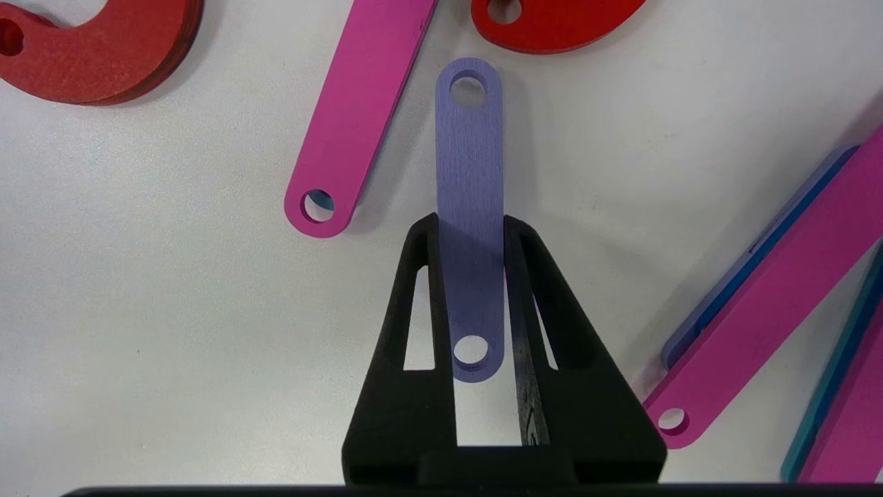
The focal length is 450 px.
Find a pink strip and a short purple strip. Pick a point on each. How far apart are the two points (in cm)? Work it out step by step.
Pink strip: at (366, 104), depth ~ 12.2 cm
Short purple strip: at (468, 152), depth ~ 11.6 cm
Difference in the image plane ~ 3.1 cm
Depth difference = 12.2 - 11.6 = 0.6 cm
Total distance = sqrt(difference in the image plane**2 + depth difference**2) = sqrt(3.1**2 + 0.6**2) = 3.2 cm
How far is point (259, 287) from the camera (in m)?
0.143
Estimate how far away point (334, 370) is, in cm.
14.9
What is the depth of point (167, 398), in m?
0.151
